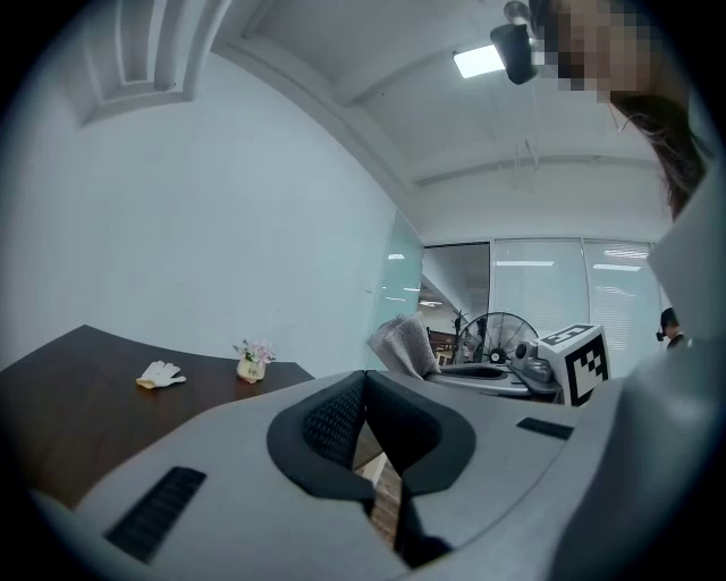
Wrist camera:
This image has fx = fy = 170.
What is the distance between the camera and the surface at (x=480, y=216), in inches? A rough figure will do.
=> 85 in
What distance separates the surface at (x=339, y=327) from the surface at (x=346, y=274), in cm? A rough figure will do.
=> 46 cm
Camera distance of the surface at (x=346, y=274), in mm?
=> 1463 mm
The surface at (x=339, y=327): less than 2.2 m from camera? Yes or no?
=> Yes
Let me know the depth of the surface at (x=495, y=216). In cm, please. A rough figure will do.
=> 202 cm
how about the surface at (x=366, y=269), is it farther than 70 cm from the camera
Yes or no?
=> Yes
